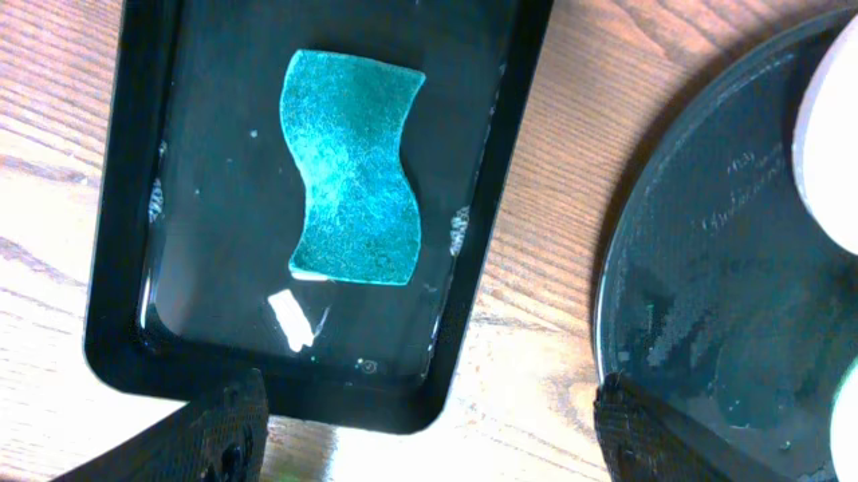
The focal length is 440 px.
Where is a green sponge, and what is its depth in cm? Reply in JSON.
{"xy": [350, 94], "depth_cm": 21.5}
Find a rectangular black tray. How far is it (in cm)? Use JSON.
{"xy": [189, 269], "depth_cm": 24.8}
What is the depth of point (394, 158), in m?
0.229
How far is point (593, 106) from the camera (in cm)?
26.2
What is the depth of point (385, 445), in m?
0.288
